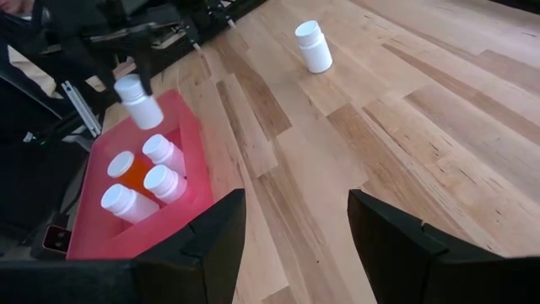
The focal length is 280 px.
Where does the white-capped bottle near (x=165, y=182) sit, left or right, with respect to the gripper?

Left

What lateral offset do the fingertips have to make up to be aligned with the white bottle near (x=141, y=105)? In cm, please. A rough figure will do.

19 centimetres to the left

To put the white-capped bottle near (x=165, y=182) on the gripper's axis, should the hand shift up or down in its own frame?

Down

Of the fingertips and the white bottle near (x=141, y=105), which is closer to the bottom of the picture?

The fingertips

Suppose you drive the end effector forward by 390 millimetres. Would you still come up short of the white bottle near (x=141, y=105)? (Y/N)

N

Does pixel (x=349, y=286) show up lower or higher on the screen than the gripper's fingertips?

Lower

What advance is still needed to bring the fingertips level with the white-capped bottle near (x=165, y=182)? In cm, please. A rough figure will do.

About 21 centimetres

